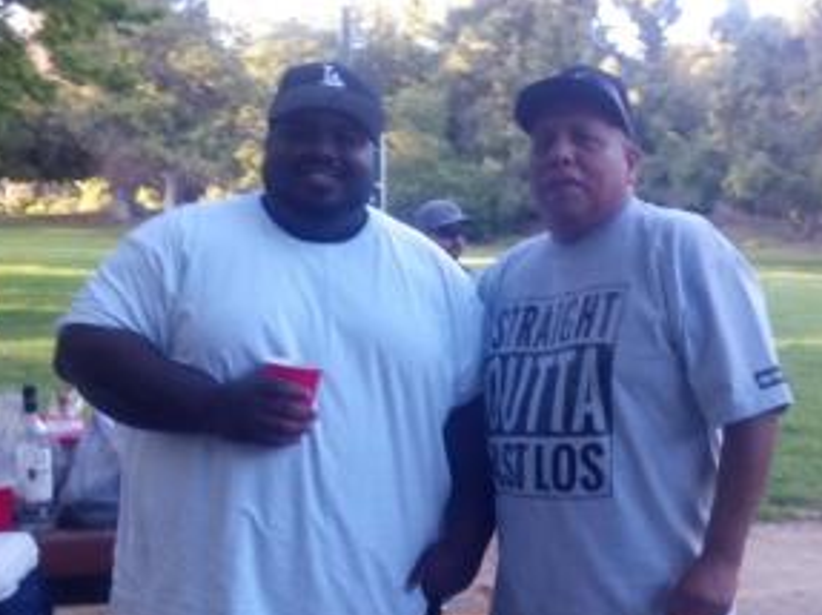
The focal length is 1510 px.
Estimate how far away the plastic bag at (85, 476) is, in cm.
398.4
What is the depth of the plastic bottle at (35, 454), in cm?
407.4
